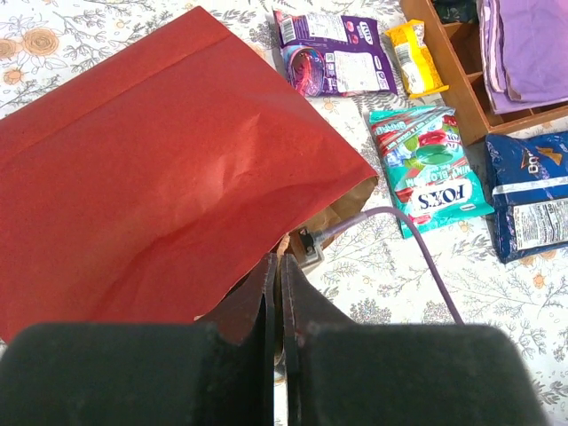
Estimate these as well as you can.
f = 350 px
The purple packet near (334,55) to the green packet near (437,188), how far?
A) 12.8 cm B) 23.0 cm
B
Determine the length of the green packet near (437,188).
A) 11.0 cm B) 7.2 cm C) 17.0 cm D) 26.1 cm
C
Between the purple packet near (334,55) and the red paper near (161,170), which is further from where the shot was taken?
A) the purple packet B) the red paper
A
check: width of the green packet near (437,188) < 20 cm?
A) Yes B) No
A
